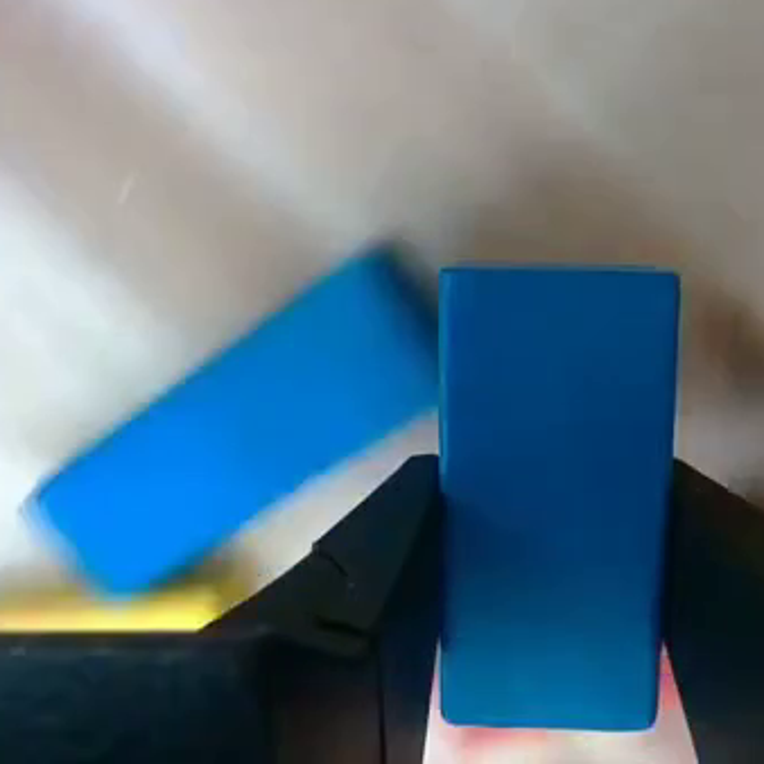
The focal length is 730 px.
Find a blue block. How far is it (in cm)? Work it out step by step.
Location: (557, 335)
Endpoints: (446, 498), (667, 498)
Apparent size = 667 - 446 = 221 px
Actual size ≈ 2.7 cm
Depth = focal length * actual size / apparent size = 730 * 2.7 / 221 = 8.9 cm
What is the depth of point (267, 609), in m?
0.062
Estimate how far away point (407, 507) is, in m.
0.085
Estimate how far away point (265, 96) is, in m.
0.127
